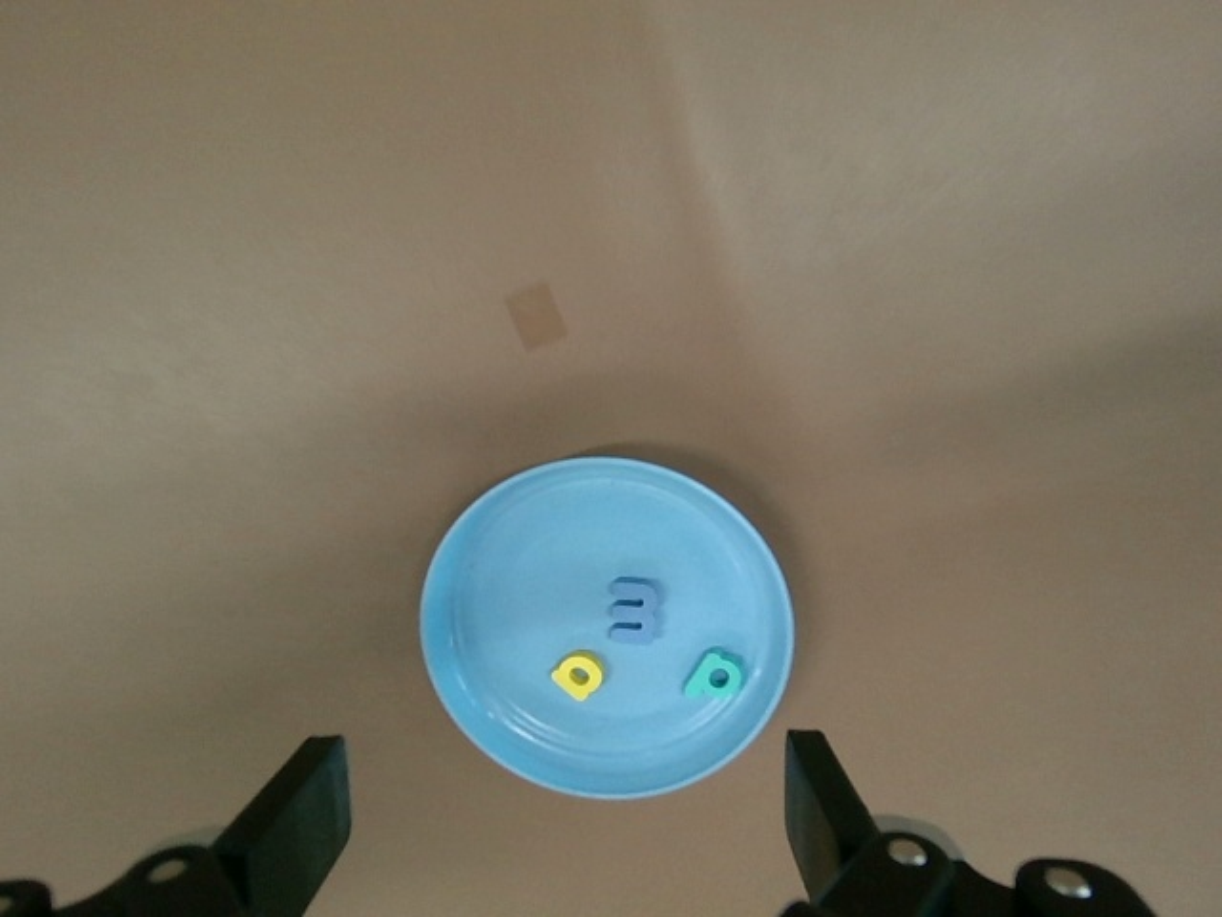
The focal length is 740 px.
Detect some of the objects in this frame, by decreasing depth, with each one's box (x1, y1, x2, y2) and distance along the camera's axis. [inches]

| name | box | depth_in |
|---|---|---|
| yellow letter | [552, 651, 603, 701] | 16.5 |
| blue plate | [422, 458, 794, 799] | 16.2 |

